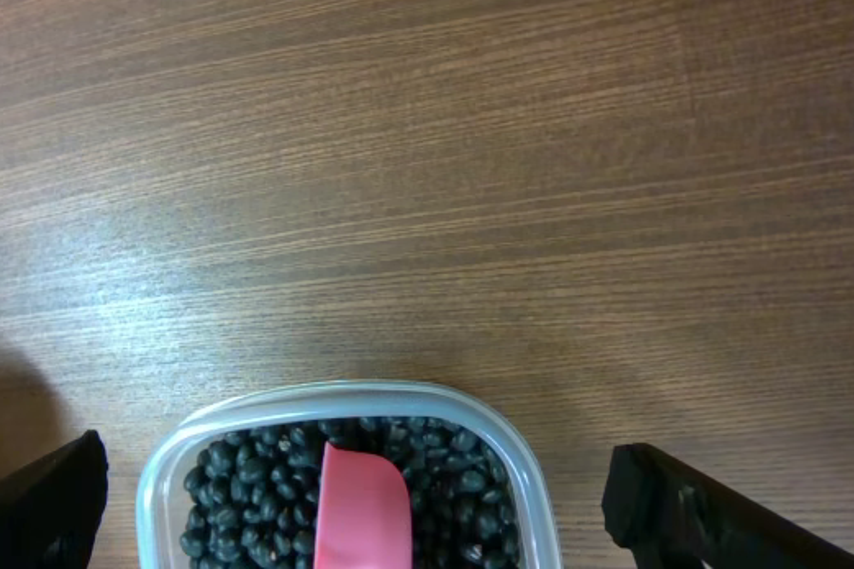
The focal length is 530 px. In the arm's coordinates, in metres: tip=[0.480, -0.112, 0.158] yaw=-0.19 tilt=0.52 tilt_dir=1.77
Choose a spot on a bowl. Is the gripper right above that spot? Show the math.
Bowl: at (343, 397)
Where the gripper would land: (426, 383)
Gap right in the picture ~ -0.031 m
Gap up in the picture ~ -0.007 m
Picture right, in the arm's axes = (cos(yaw), sin(yaw)) = (cos(-0.19), sin(-0.19)) = (0.982, -0.189)
Picture up, in the arm's axes = (-sin(yaw), cos(yaw)) = (0.189, 0.982)
Move = gap right * picture right + gap up * picture up = -0.031 * (0.982, -0.189) + (-0.007) * (0.189, 0.982) = (-0.032, -0.001) m
Goal = tip + move = (0.480, -0.112) + (-0.032, -0.001) = (0.448, -0.113) m
Distance to move = sqrt((-0.032)**2 + (-0.001)**2) = 0.032 m
Lined up (within 0.02 m)? 0.032 >= 0.02, so no
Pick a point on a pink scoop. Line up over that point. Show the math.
Pink scoop: at (364, 500)
Where the gripper would land: (426, 383)
Gap right in the picture ~ -0.023 m
Gap up in the picture ~ -0.044 m
Picture right, in the arm's axes = (cos(yaw), sin(yaw)) = (cos(-0.19), sin(-0.19)) = (0.982, -0.189)
Picture up, in the arm's axes = (-sin(yaw), cos(yaw)) = (0.189, 0.982)
Move = gap right * picture right + gap up * picture up = -0.023 * (0.982, -0.189) + (-0.044) * (0.189, 0.982) = (-0.031, -0.039) m
Goal = tip + move = (0.480, -0.112) + (-0.031, -0.039) = (0.449, -0.151) m
Distance to move = sqrt((-0.031)**2 + (-0.039)**2) = 0.050 m
Already lined up (within 0.02 m)? 0.050 >= 0.02, so no
